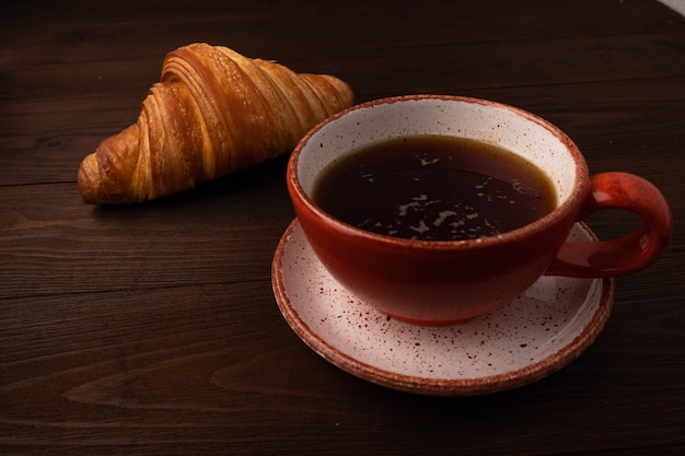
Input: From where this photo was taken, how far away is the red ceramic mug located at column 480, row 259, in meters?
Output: About 0.422 m.
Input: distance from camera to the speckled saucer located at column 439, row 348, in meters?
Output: About 0.457 m.
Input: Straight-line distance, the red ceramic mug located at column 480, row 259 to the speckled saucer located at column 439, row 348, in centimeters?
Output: About 5.2 cm.
